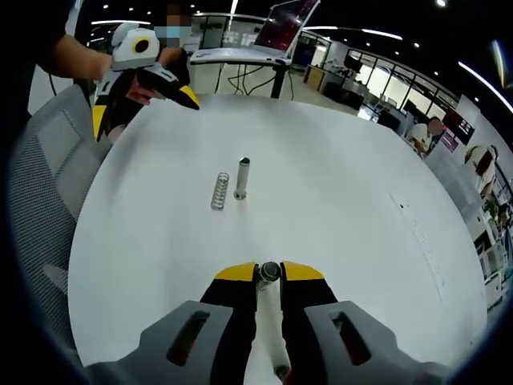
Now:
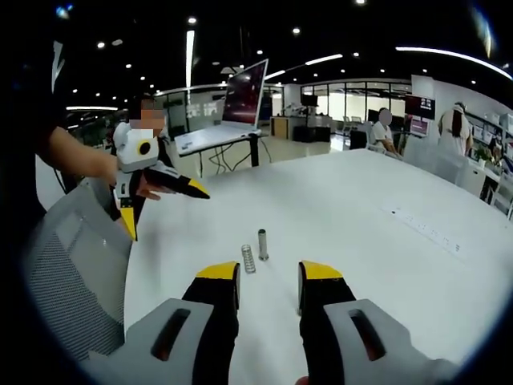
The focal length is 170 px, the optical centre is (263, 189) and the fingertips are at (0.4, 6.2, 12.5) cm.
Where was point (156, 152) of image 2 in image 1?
[155, 53]
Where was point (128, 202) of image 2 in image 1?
[105, 100]
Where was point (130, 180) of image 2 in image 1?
[116, 79]
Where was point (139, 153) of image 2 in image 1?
[134, 51]
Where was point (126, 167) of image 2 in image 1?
[117, 65]
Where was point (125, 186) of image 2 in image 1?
[108, 84]
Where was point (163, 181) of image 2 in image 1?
[155, 84]
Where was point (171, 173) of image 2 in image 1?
[165, 76]
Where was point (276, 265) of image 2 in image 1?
[251, 210]
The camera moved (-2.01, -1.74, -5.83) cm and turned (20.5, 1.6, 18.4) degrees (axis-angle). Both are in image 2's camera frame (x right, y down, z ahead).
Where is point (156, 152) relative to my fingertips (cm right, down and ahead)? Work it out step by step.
In image 1: (155, 53)
Lens distortion: too large to triangulate
Estimated depth ≈ 25.5 cm
Right of the camera ≈ -19.0 cm
Down from the camera ≈ -6.6 cm
Offset = (right, down, depth) - fingertips = (-19.0, -6.6, 25.5) - (0.4, 6.2, 12.5) = (-19.4, -12.8, 13.0) cm
Is that point where the fingertips would close? no
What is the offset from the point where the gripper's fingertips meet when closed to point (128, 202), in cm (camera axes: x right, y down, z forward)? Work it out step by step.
In image 1: (105, 100)
Lens distortion: too large to triangulate
Estimated depth ≈ 18.7 cm
Right of the camera ≈ -19.3 cm
Down from the camera ≈ 1.8 cm
Offset = (right, down, depth) - fingertips = (-19.3, 1.8, 18.7) - (0.4, 6.2, 12.5) = (-19.7, -4.4, 6.2) cm
Is that point where the fingertips would close? no
